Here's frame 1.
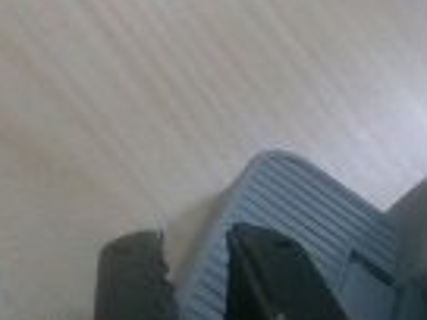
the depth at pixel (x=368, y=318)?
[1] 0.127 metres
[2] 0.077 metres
1
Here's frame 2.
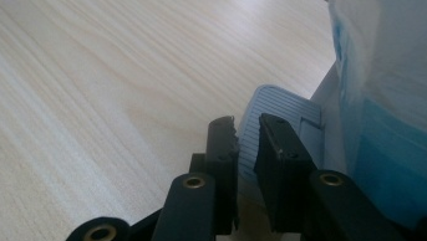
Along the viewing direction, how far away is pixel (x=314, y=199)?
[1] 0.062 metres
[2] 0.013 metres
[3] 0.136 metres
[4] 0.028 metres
1
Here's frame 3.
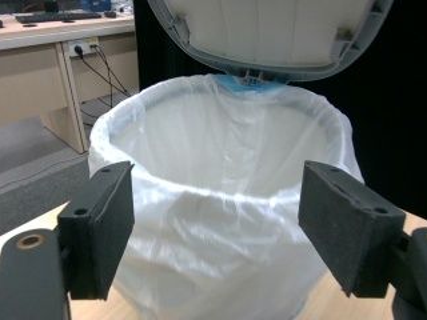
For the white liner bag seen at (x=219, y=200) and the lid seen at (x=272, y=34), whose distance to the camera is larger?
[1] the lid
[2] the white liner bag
1
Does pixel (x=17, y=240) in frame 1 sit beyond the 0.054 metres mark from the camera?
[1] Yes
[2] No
1
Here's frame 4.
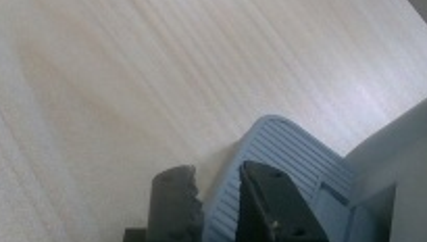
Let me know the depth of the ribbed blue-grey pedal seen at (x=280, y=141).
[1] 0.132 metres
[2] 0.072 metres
1
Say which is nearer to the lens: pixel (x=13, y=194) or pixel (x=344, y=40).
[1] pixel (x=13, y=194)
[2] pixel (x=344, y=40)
1
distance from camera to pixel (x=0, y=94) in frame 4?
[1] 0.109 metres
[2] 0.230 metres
1
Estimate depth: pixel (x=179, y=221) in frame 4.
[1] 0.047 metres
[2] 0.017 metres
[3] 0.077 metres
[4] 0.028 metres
3
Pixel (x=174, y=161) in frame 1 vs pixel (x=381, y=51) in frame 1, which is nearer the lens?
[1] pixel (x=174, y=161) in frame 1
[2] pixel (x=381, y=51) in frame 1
1
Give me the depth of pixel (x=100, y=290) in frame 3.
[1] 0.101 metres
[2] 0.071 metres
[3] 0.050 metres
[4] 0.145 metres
2
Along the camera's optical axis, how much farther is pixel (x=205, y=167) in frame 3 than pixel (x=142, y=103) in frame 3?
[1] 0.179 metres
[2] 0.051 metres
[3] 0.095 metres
3
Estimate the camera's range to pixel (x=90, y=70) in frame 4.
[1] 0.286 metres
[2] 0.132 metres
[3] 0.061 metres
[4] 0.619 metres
2
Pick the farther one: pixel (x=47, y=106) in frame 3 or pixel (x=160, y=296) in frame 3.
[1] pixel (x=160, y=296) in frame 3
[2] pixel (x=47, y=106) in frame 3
2
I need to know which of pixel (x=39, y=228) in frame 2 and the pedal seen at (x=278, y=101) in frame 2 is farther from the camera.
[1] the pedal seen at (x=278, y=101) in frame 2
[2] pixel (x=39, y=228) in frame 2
1
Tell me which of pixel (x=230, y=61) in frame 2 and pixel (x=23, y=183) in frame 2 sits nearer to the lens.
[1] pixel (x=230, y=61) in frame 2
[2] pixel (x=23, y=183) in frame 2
2
